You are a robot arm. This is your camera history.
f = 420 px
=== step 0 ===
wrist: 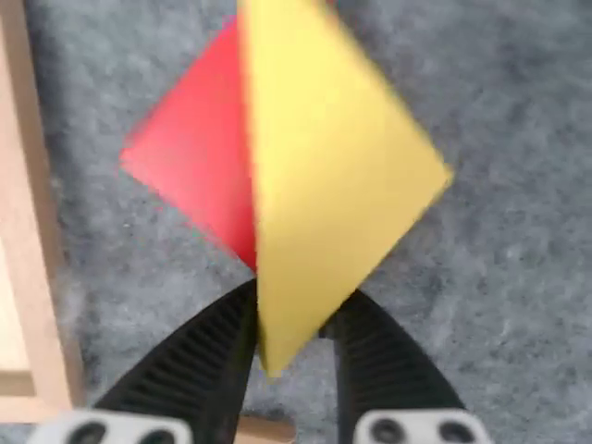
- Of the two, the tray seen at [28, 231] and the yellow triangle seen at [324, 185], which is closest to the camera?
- the yellow triangle
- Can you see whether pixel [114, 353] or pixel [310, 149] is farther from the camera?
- pixel [114, 353]
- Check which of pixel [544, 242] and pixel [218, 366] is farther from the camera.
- pixel [544, 242]
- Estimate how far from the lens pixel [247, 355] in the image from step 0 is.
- 10.9 centimetres
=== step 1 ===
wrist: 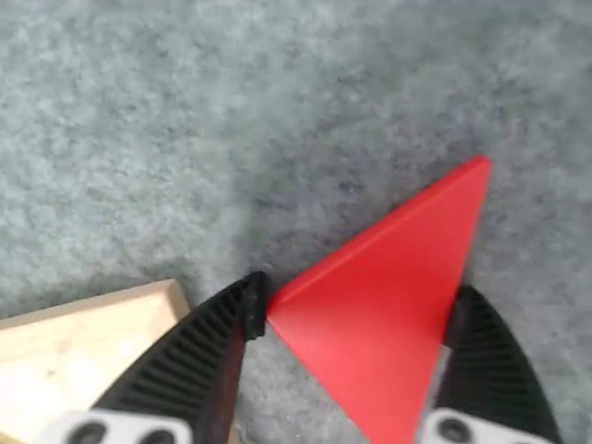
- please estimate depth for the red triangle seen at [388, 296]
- 11.7 centimetres
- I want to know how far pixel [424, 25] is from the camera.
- 9.8 centimetres
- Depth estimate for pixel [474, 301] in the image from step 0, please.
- 12.6 centimetres
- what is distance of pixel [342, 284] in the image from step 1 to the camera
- 11.7 centimetres
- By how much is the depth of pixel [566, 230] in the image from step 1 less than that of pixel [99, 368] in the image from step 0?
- 2.3 centimetres
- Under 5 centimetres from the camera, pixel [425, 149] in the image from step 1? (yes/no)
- no
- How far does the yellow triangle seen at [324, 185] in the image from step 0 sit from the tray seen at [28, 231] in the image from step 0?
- 7.9 centimetres
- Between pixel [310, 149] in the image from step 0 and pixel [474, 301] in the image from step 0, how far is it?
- 7.8 centimetres
